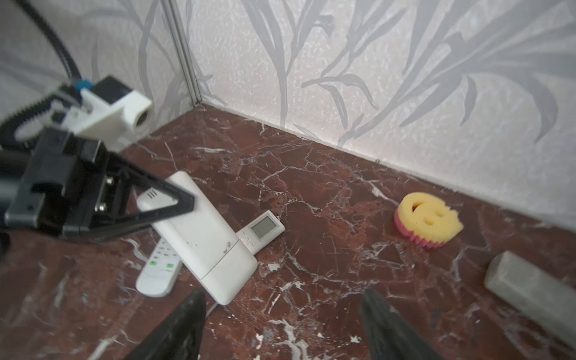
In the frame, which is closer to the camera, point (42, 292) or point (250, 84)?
point (42, 292)

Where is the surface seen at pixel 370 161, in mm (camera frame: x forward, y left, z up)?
(561, -250, 51)

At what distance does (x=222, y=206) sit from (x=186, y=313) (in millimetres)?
378

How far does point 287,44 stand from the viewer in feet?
1.787

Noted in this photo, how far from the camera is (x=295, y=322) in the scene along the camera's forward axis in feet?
1.013

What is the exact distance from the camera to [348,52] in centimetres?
48.2

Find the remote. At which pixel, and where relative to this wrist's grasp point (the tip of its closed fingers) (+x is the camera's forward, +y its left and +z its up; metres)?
[205, 237], offset (0.100, 0.071, 0.000)

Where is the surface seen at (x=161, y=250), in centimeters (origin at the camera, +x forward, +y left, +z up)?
(35.4, 20.7, -11.3)

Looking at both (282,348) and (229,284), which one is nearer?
(229,284)

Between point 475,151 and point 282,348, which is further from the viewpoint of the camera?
point 475,151

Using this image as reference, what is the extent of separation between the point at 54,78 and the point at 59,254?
0.396 metres

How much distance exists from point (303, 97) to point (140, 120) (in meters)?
0.490

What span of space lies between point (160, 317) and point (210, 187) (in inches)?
9.76

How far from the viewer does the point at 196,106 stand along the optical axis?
722mm

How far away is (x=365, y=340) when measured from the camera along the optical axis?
0.298m

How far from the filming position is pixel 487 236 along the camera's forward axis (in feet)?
1.392

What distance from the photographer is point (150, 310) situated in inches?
12.26

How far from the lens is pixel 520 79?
367mm
